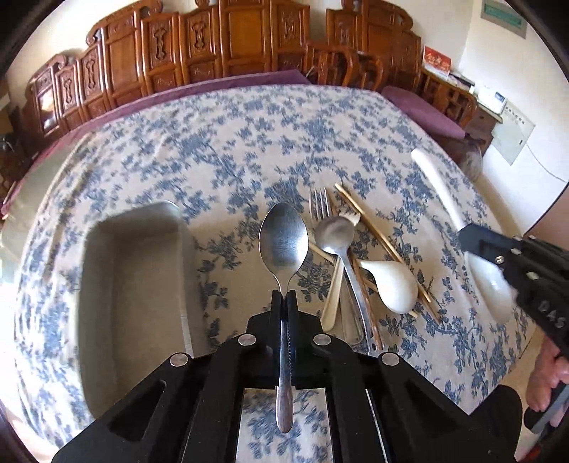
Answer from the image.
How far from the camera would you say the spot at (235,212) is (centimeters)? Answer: ~25.7cm
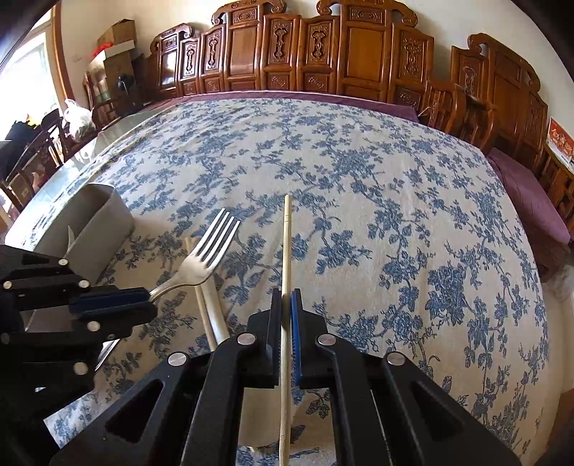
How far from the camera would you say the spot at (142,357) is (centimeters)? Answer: ~13.3cm
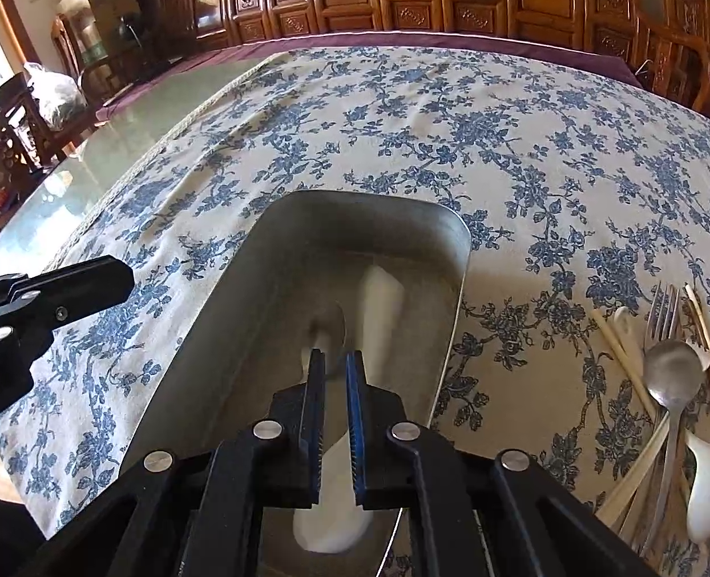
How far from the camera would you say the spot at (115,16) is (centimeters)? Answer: ~104.3cm
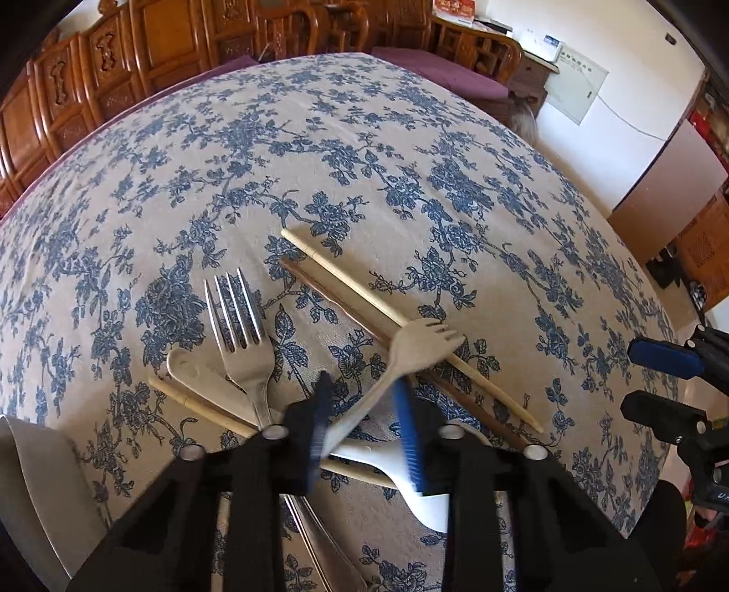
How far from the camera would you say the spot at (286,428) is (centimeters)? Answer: ~8.3cm
